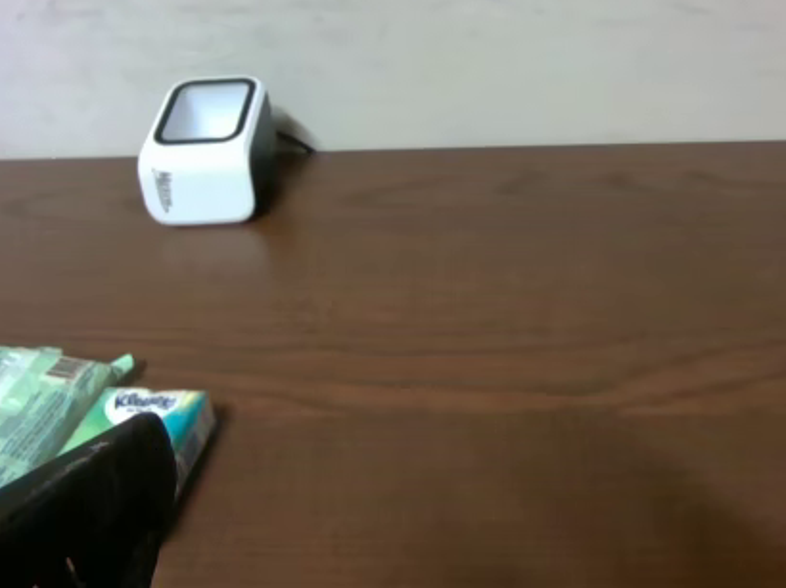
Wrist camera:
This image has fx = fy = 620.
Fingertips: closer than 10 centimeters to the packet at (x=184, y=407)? no
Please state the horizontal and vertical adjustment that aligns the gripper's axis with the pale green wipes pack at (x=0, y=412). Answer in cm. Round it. left: 22 centimeters, then down: 12 centimeters
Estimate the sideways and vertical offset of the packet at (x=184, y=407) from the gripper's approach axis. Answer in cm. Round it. left: 14 centimeters, then down: 12 centimeters
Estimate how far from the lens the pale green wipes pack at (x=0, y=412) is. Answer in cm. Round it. around 29 centimeters
